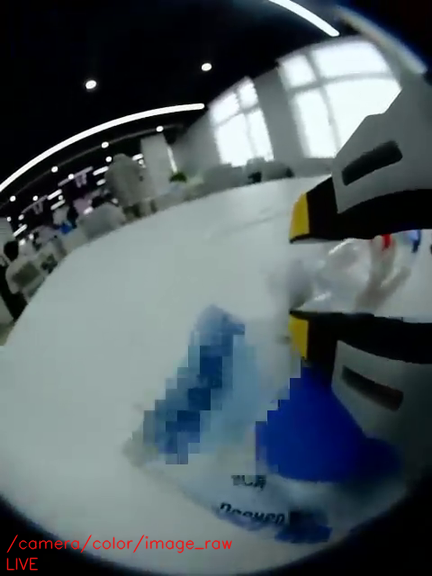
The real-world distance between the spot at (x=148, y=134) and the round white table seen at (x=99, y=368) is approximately 5.93 m.
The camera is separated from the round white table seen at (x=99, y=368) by 0.13 m.
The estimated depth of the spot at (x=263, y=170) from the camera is 1.91 m.
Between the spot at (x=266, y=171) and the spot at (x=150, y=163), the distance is 3.94 m.
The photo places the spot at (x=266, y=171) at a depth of 1.91 m.
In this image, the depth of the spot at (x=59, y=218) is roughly 2.36 m.
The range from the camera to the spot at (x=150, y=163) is 4.41 m.
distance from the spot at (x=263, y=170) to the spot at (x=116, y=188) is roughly 1.82 m
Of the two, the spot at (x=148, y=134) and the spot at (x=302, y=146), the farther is the spot at (x=148, y=134).
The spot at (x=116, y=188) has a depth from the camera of 2.01 m.
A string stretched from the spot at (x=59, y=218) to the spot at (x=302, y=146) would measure 3.96 m.
